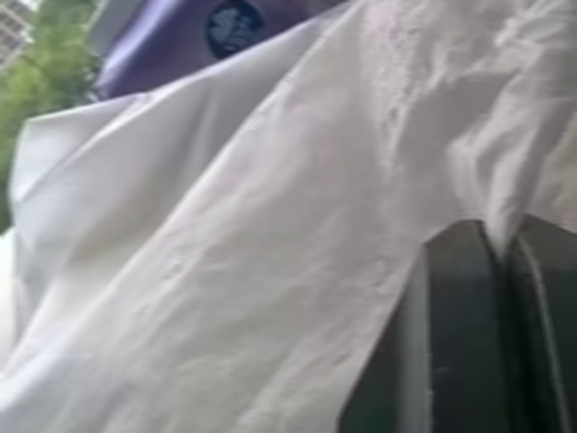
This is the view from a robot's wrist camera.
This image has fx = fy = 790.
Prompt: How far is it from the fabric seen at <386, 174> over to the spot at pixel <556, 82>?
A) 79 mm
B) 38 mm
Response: B

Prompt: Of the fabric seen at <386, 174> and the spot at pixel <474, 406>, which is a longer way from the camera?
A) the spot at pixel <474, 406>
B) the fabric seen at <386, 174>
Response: B

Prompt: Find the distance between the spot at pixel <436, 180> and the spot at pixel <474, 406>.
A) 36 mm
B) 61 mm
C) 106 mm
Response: B

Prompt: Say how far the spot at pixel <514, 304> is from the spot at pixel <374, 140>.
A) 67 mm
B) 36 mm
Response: A

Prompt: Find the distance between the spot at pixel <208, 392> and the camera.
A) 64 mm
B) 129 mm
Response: B

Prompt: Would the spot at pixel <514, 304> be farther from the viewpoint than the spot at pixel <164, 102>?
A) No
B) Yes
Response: A

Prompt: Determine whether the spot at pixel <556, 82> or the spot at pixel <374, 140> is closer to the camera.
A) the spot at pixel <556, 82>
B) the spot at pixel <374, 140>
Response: A

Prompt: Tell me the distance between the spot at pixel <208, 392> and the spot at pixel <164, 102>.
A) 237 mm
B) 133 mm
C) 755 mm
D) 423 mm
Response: B

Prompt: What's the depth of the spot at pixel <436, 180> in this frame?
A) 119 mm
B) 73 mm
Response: A

